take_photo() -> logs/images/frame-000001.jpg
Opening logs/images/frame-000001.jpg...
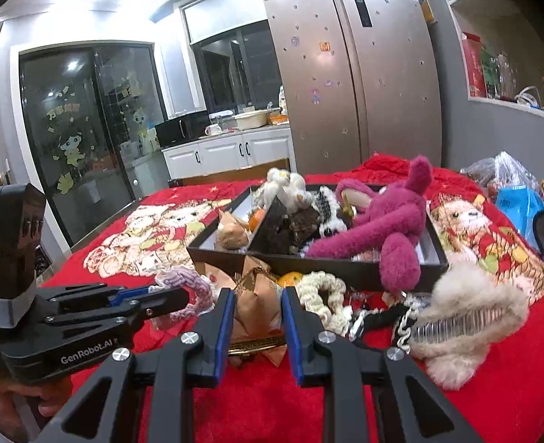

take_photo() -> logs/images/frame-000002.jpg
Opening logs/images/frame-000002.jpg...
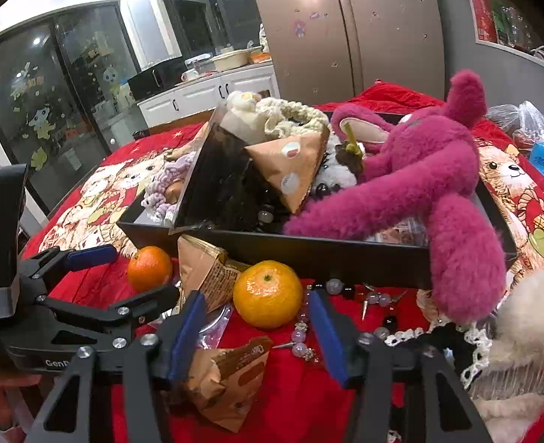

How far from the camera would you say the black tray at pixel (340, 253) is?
11.8 cm

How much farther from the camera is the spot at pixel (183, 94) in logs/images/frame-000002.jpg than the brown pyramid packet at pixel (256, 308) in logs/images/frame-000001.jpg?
143.8 cm

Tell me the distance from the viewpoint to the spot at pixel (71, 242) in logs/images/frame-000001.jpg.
122.1 cm

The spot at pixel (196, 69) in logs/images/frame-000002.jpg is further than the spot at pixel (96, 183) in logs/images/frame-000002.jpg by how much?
116.8 cm

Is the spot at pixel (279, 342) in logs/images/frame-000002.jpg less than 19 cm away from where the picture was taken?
yes

